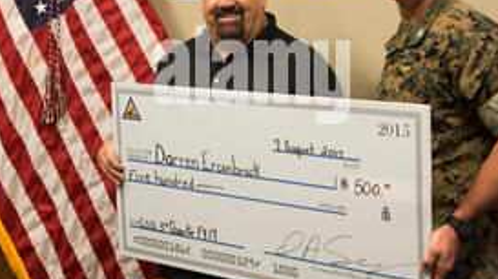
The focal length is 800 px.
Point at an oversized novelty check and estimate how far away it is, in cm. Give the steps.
Pixel: (278, 190)
Edge pixels: (117, 146), (427, 230)
Span in pixels = √((427 - 117)² + (230 - 146)²) = 321 px
Physical span ≈ 75.4 cm
Distance = focal length · physical span / span in pixels = 800 · 75.4 / 321 = 187.9 cm
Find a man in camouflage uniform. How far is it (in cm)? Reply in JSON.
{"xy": [460, 134], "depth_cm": 182.2}
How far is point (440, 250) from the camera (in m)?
1.708
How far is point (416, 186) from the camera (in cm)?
171.0
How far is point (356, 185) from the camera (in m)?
1.789
